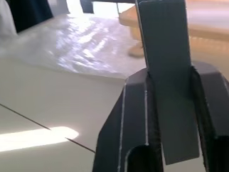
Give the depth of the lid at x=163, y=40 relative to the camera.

about 9.0 cm

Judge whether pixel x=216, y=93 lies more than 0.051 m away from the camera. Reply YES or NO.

YES

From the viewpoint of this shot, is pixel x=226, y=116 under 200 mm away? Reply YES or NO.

YES

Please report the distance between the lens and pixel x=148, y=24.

about 8.8 cm

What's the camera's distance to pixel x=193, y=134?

about 10.4 cm

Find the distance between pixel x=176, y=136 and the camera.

about 10.5 cm

